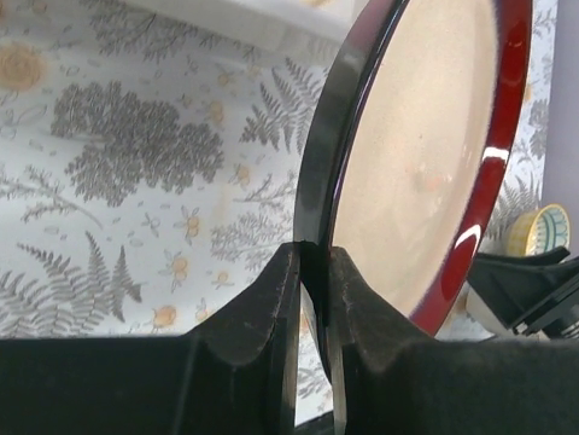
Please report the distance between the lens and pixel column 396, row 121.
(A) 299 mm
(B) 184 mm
B
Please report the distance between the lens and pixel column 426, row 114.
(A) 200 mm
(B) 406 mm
A
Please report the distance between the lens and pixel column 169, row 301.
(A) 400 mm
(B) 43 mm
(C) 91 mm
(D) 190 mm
A
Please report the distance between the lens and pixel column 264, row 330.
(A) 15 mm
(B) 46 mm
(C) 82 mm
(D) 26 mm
C
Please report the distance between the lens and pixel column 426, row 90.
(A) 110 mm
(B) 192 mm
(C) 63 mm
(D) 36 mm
B
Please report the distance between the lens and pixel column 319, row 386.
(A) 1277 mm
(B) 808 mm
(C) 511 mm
C
